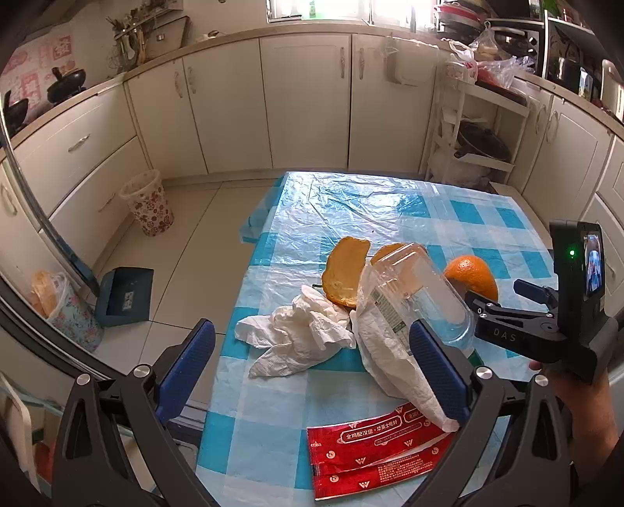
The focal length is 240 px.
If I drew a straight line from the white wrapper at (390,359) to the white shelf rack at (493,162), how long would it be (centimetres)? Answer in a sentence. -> The Euclidean distance from the white wrapper at (390,359) to the white shelf rack at (493,162) measures 100.8 cm.
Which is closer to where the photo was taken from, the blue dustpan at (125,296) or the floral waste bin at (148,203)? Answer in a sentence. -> Of the two, the blue dustpan at (125,296) and the floral waste bin at (148,203), the one nearest the camera is the blue dustpan.
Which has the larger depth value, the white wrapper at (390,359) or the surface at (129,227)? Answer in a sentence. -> Depth comparison of the white wrapper at (390,359) and the surface at (129,227): the farther is the surface at (129,227).
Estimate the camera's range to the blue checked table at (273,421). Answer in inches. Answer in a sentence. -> The blue checked table at (273,421) has a depth from the camera of 6.5 in.
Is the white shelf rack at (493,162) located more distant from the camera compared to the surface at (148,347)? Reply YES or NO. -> YES
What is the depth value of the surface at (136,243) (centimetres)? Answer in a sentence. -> Seen from the camera, the surface at (136,243) lies at a depth of 94.2 cm.
